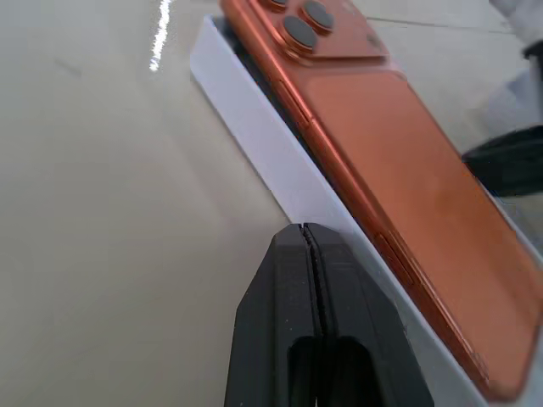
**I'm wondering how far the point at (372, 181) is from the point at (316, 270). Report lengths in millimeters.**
40 millimeters.

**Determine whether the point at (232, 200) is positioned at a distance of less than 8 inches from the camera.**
Yes.

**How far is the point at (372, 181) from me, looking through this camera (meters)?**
0.098 meters.

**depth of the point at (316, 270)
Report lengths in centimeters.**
7.1 centimeters.

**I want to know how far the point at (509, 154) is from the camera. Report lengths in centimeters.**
15.6 centimeters.

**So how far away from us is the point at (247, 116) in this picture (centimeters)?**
11.1 centimeters.

